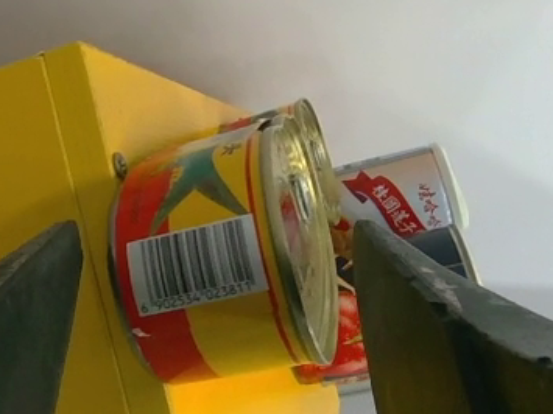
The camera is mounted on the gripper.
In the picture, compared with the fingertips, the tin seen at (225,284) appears lower.
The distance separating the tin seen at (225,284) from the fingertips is 1.3 cm.
